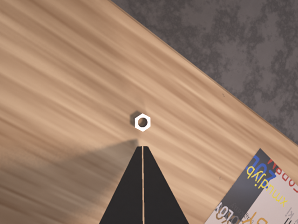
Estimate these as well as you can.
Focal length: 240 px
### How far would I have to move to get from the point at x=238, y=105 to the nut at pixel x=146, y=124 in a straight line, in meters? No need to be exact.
~0.07 m

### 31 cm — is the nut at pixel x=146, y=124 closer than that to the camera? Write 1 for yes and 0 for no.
1

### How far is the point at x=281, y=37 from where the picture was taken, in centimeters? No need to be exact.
About 118 cm.

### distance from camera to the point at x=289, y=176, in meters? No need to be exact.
The point at x=289, y=176 sits about 0.20 m away.

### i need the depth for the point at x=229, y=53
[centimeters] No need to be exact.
110 cm or so.

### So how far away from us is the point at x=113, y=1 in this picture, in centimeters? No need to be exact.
It's 93 cm away.

